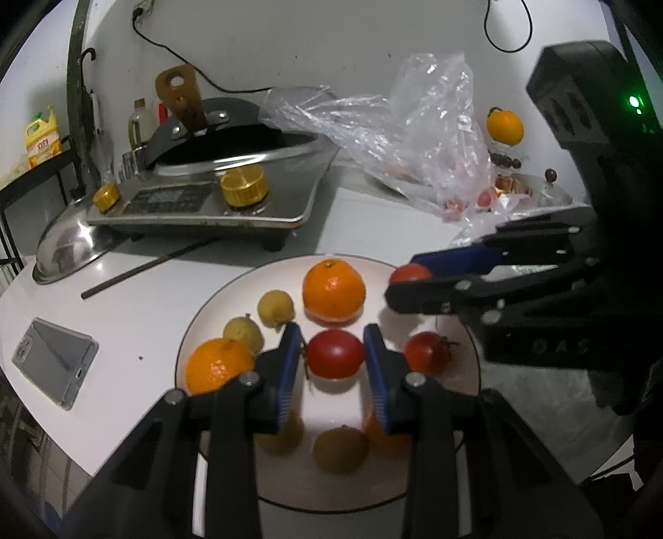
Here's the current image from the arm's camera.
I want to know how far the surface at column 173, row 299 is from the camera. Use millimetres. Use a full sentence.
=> Relative to the camera, the surface at column 173, row 299 sits at a depth of 203 millimetres.
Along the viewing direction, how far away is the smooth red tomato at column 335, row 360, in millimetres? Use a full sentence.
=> The smooth red tomato at column 335, row 360 has a depth from the camera of 107 millimetres.
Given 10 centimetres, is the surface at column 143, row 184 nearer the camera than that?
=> No.
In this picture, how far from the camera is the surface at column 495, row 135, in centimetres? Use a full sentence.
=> The distance from the camera to the surface at column 495, row 135 is 44.2 centimetres.
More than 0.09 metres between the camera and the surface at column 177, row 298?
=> Yes.
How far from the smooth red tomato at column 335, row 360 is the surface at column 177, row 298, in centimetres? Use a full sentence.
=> distance from the surface at column 177, row 298 to the smooth red tomato at column 335, row 360 is roughly 17.5 centimetres
